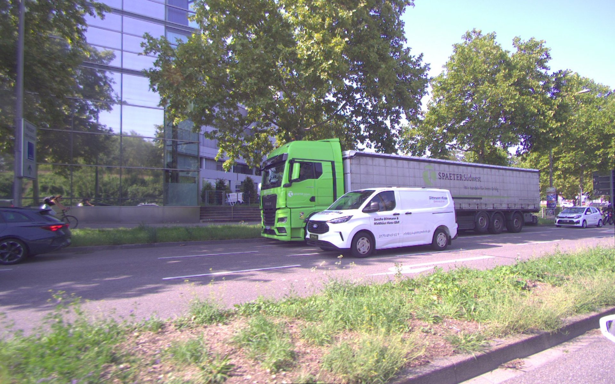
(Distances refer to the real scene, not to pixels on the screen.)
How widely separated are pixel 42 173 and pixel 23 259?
43.3 ft

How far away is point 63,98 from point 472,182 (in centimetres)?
1979

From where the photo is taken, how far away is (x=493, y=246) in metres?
10.2

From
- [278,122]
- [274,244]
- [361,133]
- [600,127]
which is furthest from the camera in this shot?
[600,127]

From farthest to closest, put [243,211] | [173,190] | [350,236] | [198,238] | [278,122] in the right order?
[243,211]
[173,190]
[278,122]
[198,238]
[350,236]

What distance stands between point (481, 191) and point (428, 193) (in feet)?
25.7

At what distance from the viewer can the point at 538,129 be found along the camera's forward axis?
1912 centimetres

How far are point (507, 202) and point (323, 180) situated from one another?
11.8 meters

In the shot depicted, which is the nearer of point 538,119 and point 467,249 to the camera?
point 467,249

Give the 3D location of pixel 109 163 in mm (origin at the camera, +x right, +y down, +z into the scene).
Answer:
(-12708, -1889, 20009)

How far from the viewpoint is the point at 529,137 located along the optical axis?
902 inches

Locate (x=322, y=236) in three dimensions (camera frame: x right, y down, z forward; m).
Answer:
(0.35, 1.18, 9.03)

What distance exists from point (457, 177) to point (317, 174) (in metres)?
7.71

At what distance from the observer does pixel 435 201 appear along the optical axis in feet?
33.1

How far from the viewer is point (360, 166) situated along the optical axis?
486 inches

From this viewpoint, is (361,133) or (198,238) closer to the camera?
(198,238)

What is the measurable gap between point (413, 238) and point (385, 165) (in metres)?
4.27

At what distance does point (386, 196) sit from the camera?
966 cm

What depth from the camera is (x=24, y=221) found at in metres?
8.09

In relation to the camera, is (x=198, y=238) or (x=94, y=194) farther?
(x=94, y=194)

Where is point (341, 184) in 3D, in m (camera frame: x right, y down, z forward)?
(1.25, -0.38, 12.24)

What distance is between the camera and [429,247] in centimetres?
1030

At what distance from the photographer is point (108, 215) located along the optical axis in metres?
20.0
